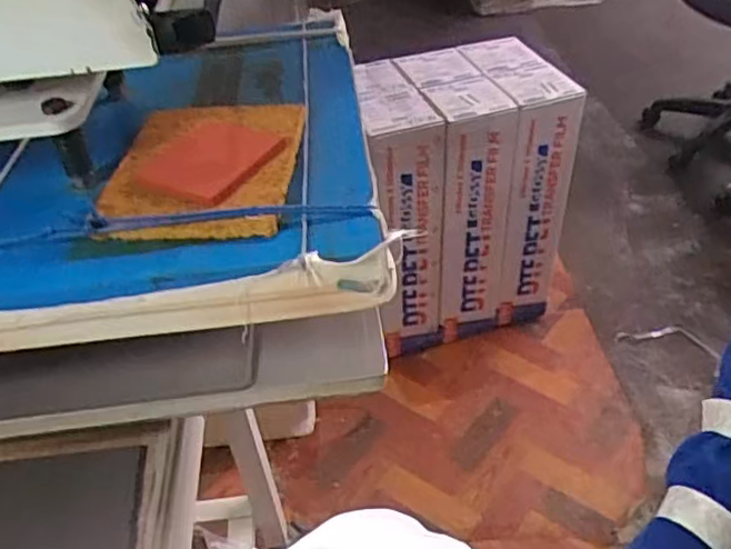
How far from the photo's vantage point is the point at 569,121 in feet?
4.828

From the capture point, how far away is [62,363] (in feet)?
1.851

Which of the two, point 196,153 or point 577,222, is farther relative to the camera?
point 577,222

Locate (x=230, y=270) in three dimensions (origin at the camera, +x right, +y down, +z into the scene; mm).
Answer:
(-91, -3, 459)

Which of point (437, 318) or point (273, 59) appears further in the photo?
point (437, 318)

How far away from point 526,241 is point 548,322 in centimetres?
31.0

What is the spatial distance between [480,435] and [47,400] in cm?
118.6

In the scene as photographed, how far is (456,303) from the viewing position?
1.729 m

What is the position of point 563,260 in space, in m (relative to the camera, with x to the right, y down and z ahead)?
(0.580, -0.041, 2.004)

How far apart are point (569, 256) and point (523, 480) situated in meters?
0.775

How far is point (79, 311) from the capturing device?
0.462 meters

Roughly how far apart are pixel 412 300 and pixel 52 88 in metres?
1.224

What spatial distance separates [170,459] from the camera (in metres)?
0.618

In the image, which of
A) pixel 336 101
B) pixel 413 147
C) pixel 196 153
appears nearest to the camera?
pixel 196 153

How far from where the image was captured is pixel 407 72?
152.7cm

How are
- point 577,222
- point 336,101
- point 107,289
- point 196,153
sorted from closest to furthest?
point 107,289 < point 196,153 < point 336,101 < point 577,222

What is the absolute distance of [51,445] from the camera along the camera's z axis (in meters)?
0.616

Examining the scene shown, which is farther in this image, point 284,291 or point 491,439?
point 491,439

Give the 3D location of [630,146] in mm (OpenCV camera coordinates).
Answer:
(981, -475, 2535)

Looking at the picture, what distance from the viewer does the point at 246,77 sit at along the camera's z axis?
664 mm

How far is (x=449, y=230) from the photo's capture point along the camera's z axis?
1560 mm

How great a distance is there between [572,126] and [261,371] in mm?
1138

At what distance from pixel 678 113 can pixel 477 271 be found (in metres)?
1.449
